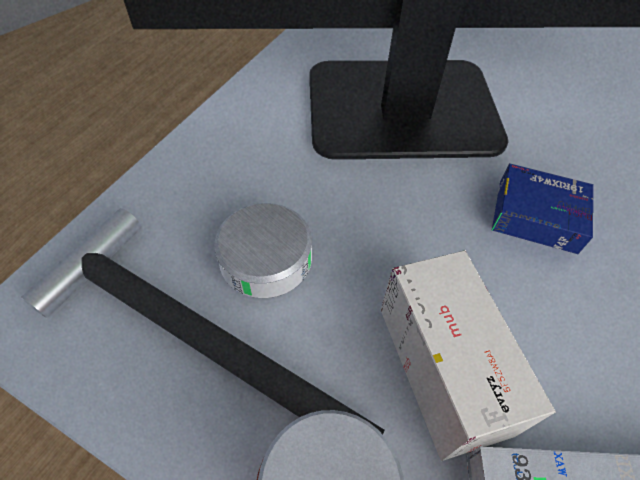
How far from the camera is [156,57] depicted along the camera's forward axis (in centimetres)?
218.1

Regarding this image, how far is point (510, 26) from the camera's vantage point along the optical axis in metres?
0.468

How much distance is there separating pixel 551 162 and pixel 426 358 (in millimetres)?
313

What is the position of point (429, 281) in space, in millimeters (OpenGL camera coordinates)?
(80, -30, -336)

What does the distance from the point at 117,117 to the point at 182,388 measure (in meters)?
1.854

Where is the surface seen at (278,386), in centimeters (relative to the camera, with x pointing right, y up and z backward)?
(-3.0, -10.7, -33.7)

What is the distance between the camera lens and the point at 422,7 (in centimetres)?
42.2

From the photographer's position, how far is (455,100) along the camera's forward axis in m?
0.550

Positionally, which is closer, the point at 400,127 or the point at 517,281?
the point at 517,281

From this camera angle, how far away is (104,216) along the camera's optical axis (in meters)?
0.454

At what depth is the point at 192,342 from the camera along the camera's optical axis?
0.360 meters

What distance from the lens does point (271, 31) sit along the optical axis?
2.323 metres

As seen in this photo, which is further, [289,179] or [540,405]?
[289,179]

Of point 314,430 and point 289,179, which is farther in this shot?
point 289,179

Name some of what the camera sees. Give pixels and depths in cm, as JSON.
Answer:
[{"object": "hammer", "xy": [172, 317], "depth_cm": 36.6}]

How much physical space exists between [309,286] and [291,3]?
0.270 m

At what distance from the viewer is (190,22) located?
452mm
